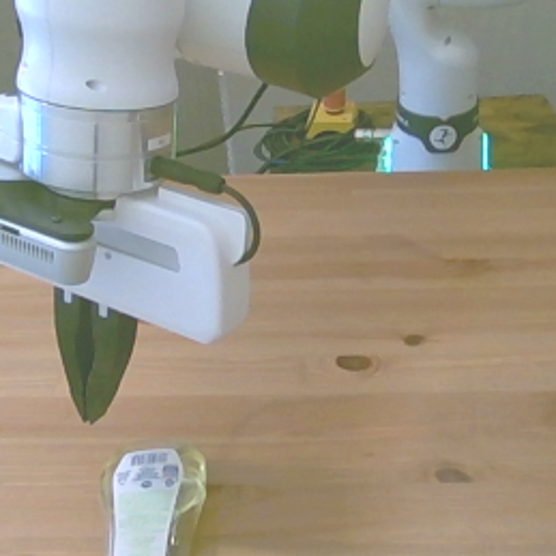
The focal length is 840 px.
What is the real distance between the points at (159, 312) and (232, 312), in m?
0.041
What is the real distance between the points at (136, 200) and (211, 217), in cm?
4.4
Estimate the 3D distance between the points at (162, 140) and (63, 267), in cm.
10.4
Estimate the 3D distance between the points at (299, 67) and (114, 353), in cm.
21.4
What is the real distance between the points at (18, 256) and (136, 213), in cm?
10.3
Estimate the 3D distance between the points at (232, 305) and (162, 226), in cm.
5.9
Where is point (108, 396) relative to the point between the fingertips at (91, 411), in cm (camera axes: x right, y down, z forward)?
1.3, -1.1, -0.5
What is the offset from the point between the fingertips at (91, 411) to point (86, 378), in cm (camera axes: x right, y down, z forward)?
0.4, -2.6, -2.5
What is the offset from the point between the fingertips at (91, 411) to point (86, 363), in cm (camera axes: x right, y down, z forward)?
0.5, -3.6, -3.0
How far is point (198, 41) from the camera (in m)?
0.485
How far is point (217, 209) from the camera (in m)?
0.451
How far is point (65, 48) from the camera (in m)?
0.418
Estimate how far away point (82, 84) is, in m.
0.424
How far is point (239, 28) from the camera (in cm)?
46.5
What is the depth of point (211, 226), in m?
0.445
